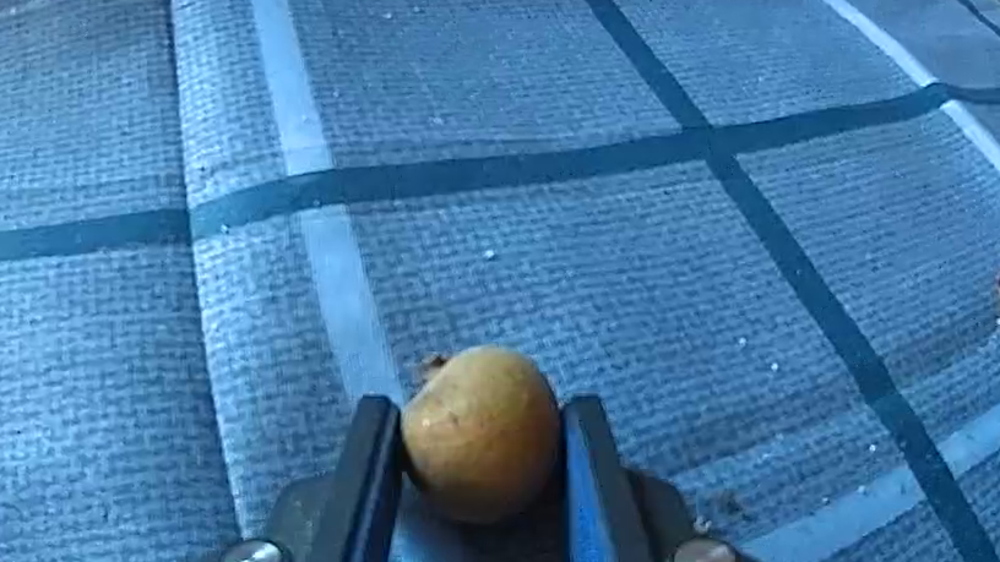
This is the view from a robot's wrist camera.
(1) how wide the small tan round fruit seen at (479,434) is, in cm? Tell me briefly.
Solution: It measures about 2.4 cm.
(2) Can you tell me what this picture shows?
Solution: A round, yellowish-brown fruit sits between the dark jaws of a gripper, above a blue woven cloth crossed by dark and pale stripes and dotted with small crumbs.
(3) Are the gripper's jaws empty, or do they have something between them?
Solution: Something is between them
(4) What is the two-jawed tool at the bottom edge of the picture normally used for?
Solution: Gripping and picking things up
